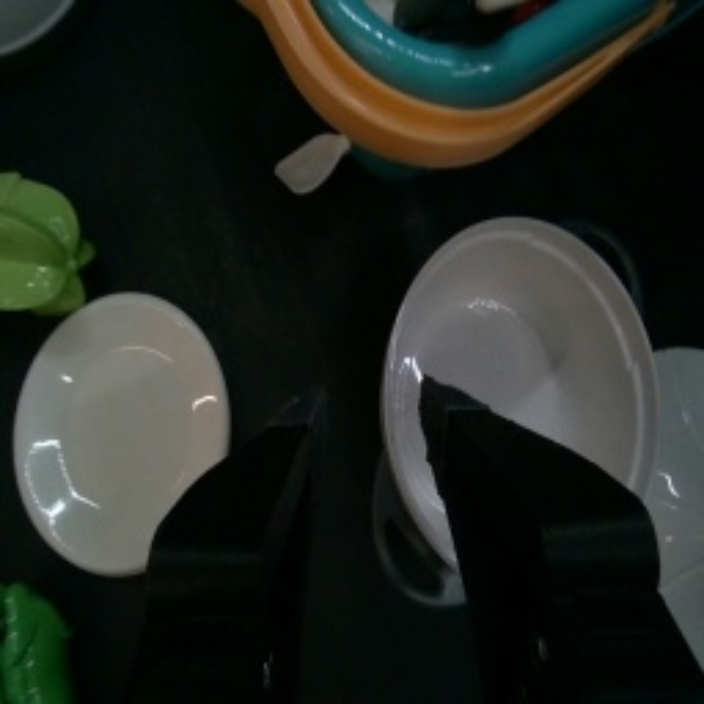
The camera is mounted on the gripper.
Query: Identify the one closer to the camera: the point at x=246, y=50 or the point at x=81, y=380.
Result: the point at x=81, y=380
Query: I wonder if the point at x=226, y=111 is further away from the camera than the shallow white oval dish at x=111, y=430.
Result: yes
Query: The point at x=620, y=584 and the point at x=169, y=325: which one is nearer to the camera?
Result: the point at x=620, y=584
